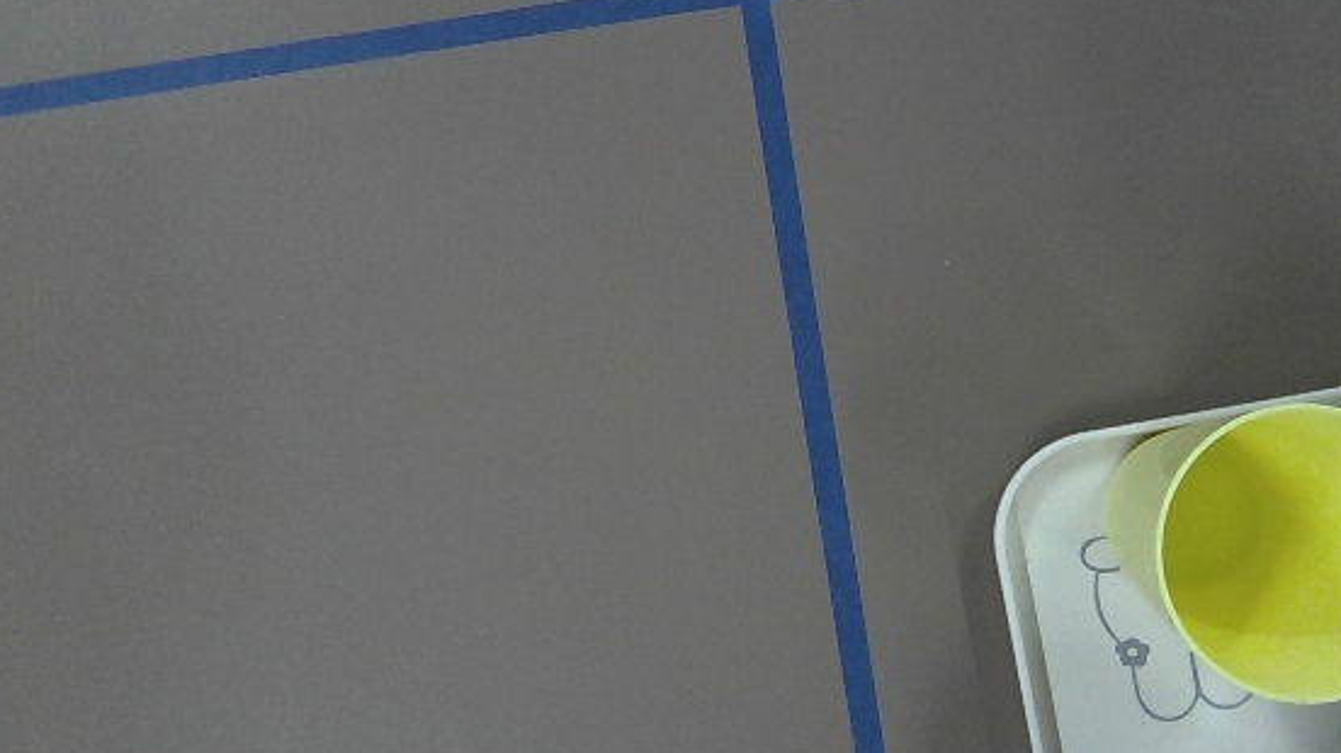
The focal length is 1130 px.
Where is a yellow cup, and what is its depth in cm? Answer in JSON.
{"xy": [1303, 550], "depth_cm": 35.2}
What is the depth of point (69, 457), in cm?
38.1
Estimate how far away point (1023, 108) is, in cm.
38.2
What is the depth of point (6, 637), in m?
0.379
